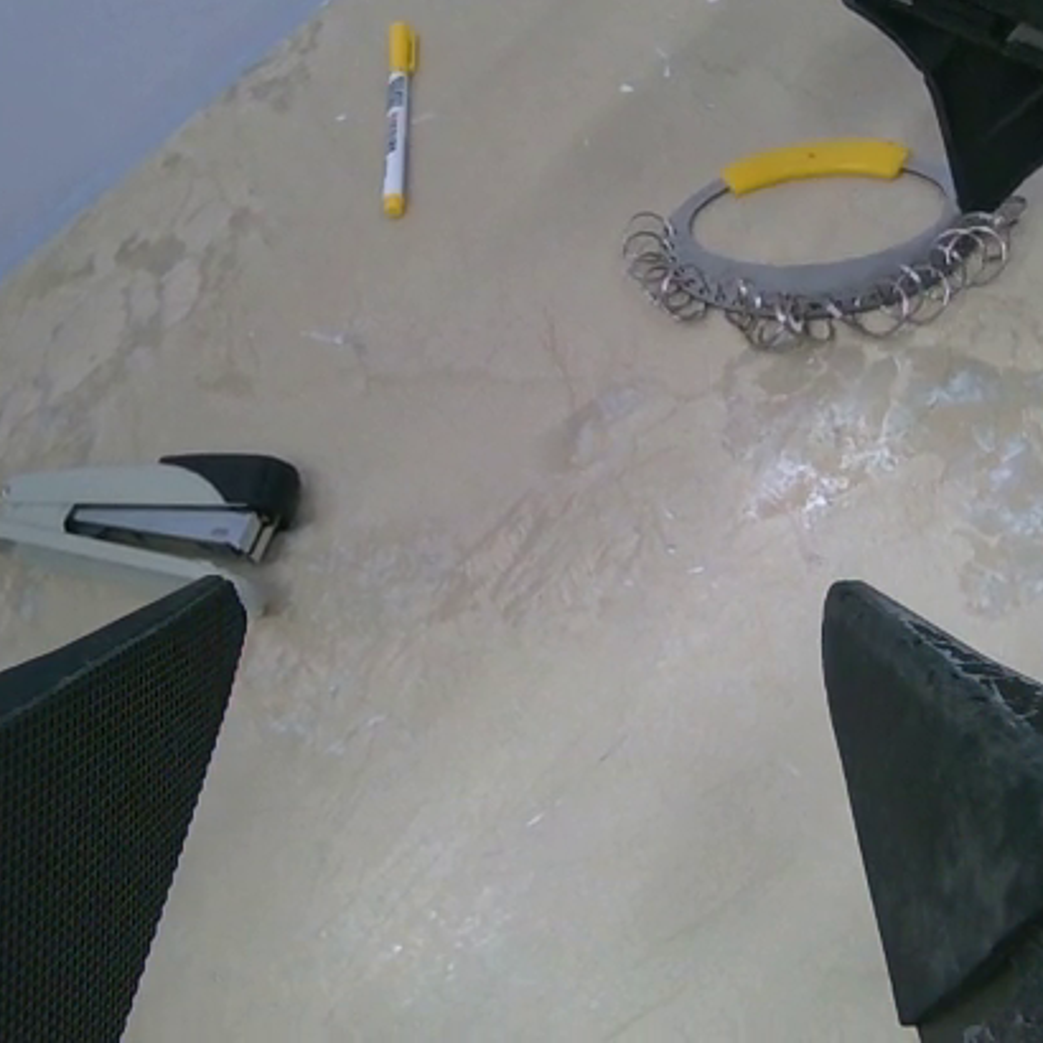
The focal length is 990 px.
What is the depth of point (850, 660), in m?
0.133
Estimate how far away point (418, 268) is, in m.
0.477
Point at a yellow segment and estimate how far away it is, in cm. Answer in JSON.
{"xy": [822, 158], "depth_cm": 43.7}
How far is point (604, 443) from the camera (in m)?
0.402
